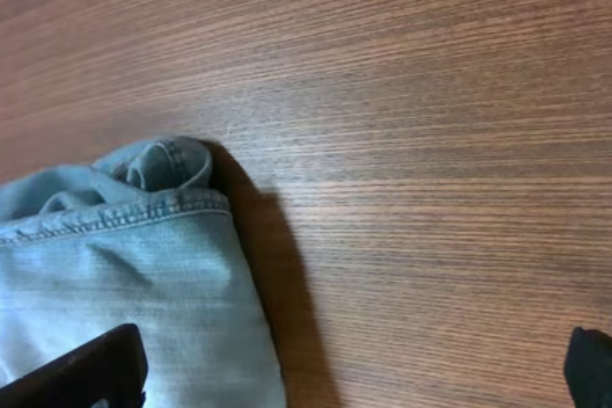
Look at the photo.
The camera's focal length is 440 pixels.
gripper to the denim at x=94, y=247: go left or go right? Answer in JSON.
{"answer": "left"}
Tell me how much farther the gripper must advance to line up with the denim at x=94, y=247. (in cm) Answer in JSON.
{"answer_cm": 11.4}
